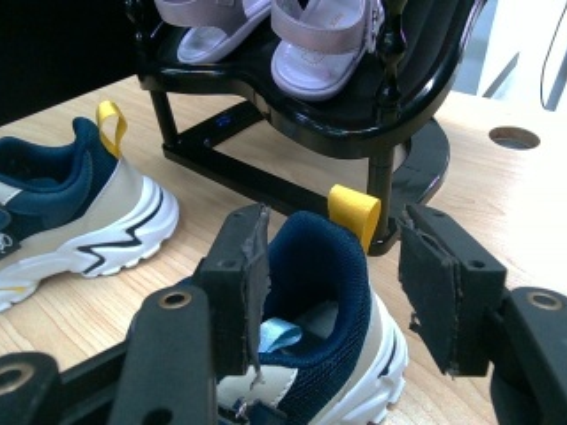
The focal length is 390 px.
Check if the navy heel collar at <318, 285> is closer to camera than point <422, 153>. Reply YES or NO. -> YES.
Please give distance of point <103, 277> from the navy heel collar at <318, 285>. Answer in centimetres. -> It's about 18.9 centimetres.
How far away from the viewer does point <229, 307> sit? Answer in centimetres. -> I'd estimate 7.6 centimetres.
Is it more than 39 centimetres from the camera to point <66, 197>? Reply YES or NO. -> NO.
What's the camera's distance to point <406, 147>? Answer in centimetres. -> Maybe 39.1 centimetres.
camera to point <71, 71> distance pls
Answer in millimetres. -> The camera is 656 millimetres from point <71, 71>.
